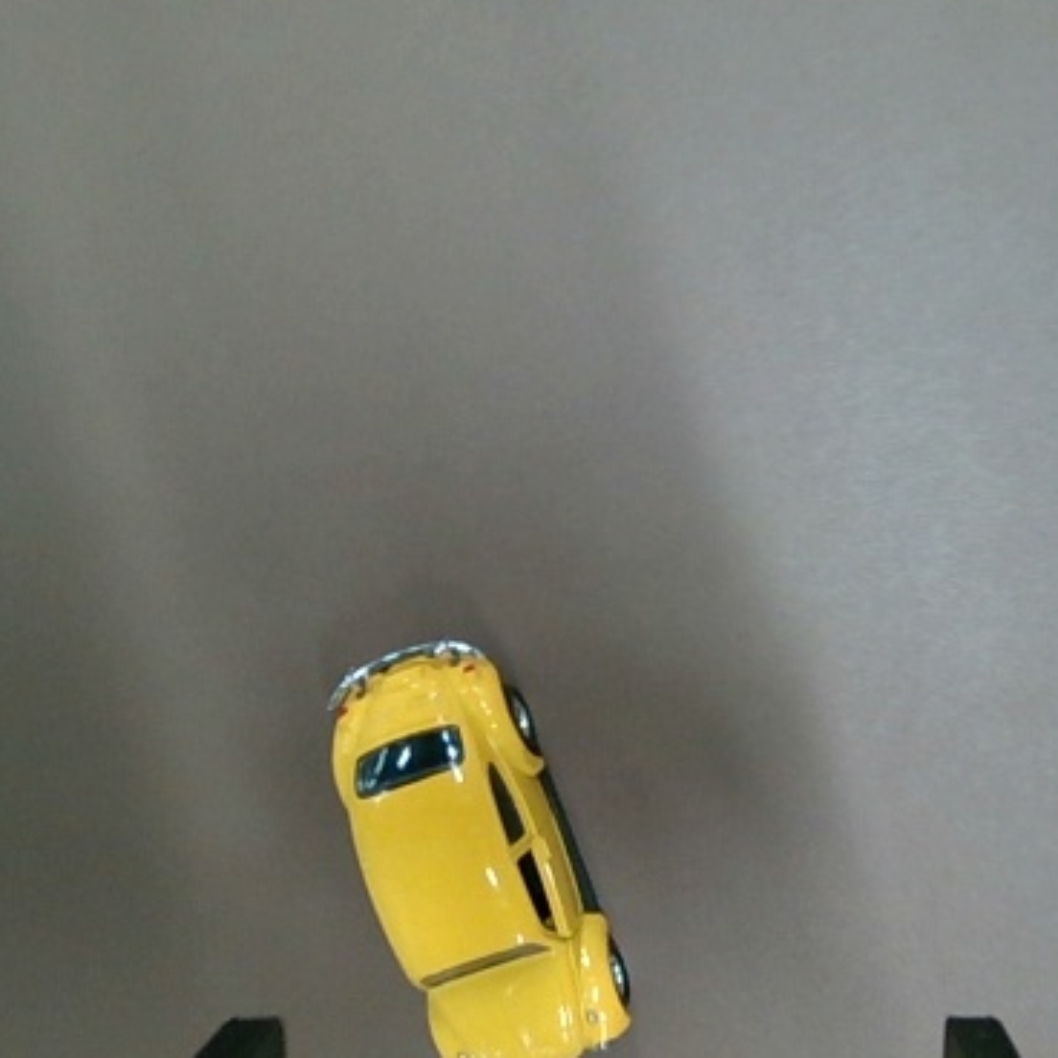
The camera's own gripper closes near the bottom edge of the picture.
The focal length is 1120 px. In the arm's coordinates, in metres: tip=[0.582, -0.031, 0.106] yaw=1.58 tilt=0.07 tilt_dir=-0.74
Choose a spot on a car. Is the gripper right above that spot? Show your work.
Car: pixel (478, 861)
Spot straight below the gripper: (672, 793)
Error right in the picture ≈ -0.041 m
Error up in the picture ≈ -0.004 m
Picture right, in the arm's axes = (cos(yaw), sin(yaw)) = (cos(1.58), sin(1.58)) = (-0.009, 1.000)
Picture up, in the arm's axes = (-sin(yaw), cos(yaw)) = (-1.000, -0.009)
Move = error right × picture right + error up × picture up = -0.041 × (-0.009, 1.000) + (-0.004) × (-1.000, -0.009) = (0.004, -0.041) m
New position = tip + move = (0.582, -0.031) + (0.004, -0.041) = (0.586, -0.072) m
Distance to move = √(0.004² + (-0.041)²) = 0.041 m
Lined up (within 0.02 m)? 0.041 ≥ 0.02, so no
